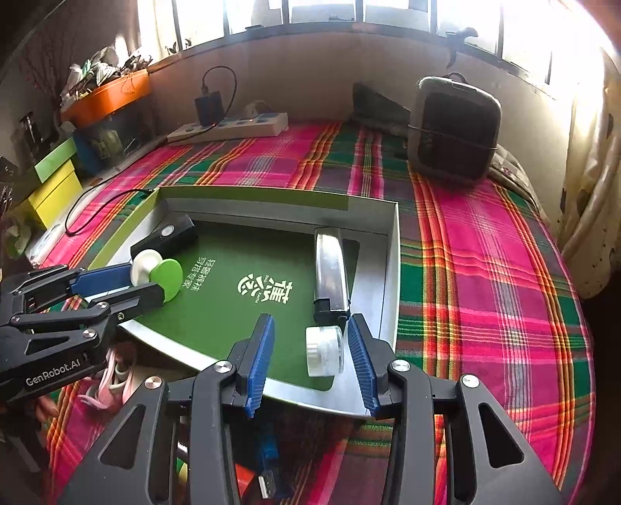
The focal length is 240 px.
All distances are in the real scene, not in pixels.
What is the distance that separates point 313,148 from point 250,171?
10.3 centimetres

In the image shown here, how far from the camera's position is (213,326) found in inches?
5.85

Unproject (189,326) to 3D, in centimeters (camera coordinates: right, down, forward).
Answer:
(-8.4, 4.6, 14.8)

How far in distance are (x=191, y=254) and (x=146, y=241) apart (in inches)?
1.78

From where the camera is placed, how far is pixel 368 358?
0.272 ft

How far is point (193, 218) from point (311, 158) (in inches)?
6.81

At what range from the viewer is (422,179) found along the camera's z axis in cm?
26.3

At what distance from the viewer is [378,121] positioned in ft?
1.214

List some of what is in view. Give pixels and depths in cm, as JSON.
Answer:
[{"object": "jar", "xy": [325, 352], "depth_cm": 11.0}]

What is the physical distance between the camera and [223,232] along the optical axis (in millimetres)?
208

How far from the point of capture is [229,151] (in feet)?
1.108

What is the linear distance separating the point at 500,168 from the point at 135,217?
49.9cm

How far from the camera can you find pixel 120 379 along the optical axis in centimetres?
10.0

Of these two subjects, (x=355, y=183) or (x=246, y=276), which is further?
(x=355, y=183)

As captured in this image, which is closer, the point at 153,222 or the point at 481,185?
the point at 153,222

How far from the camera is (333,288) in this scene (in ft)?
0.498

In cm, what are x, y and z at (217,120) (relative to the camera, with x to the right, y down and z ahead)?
(-18.3, -27.9, 39.1)

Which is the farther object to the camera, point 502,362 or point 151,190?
point 151,190
